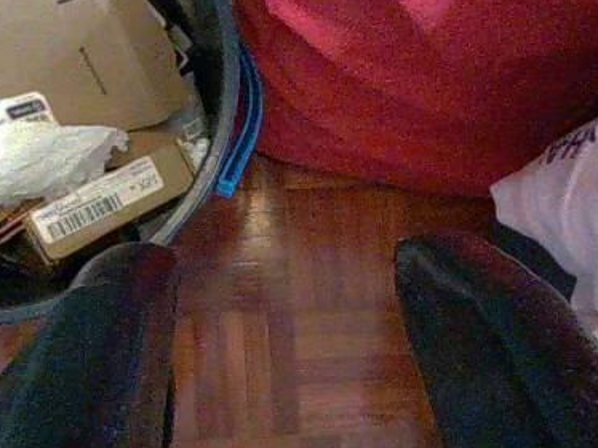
**Question:** Tell me the distance between the camera and the crumpled white wrapper at pixel 35,159.
**Answer:** 491 millimetres

**Question:** What's the z-distance of the barcoded box at pixel 99,204 from the camera?
**Answer:** 476 millimetres

**Question:** Give me the depth of the spot at pixel 574,149.
**Answer:** 390 millimetres

**Question:** From the camera, how far is the spot at pixel 11,216?
**Answer:** 490 millimetres

